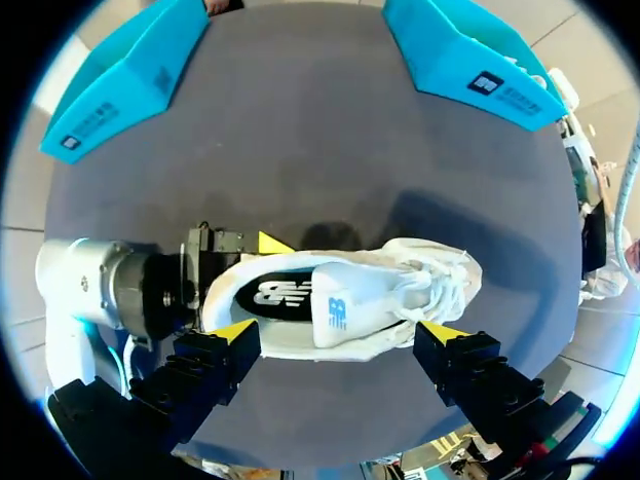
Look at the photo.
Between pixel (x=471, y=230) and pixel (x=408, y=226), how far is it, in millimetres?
108 millimeters

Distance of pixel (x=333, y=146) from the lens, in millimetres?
250 millimeters

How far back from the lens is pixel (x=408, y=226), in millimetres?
251 millimeters

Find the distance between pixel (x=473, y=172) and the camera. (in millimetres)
262 millimeters

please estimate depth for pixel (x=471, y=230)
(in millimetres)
257 millimeters

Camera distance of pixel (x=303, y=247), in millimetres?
243 millimeters

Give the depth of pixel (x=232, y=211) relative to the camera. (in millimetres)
240 millimeters

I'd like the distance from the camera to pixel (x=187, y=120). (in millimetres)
241 millimeters

